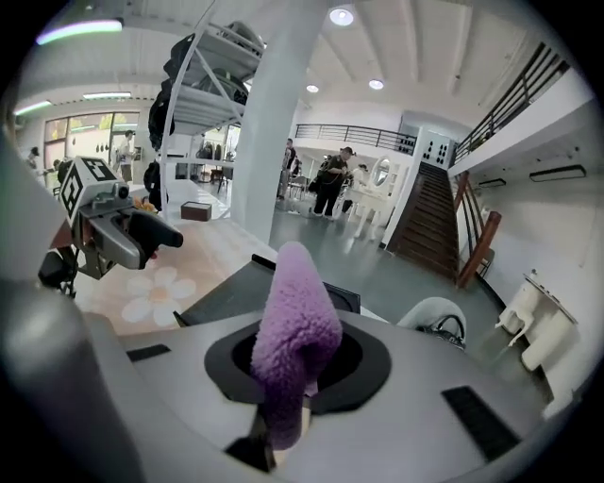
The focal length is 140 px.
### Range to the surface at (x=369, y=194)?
about 6.9 ft

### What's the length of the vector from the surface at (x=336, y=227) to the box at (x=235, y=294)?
about 8.2 ft

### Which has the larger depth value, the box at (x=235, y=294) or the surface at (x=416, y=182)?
the surface at (x=416, y=182)

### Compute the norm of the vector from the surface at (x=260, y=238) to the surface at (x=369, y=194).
about 6.2 ft

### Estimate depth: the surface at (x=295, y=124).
about 18.3 ft

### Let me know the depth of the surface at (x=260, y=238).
about 3.5 ft

